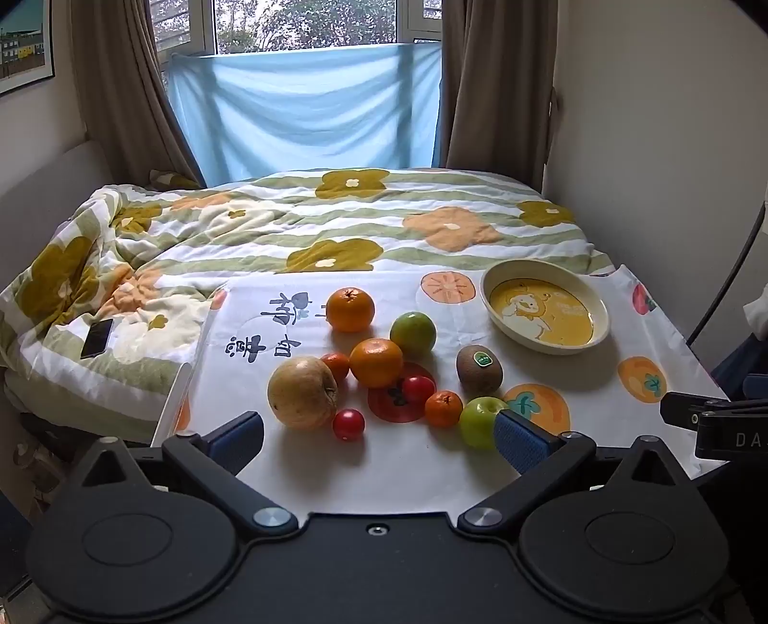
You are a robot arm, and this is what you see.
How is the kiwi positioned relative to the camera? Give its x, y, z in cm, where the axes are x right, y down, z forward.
(10.7, 3.9, 36.8)

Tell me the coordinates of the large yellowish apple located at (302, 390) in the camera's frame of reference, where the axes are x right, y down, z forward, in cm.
(-6.8, 5.3, 31.8)

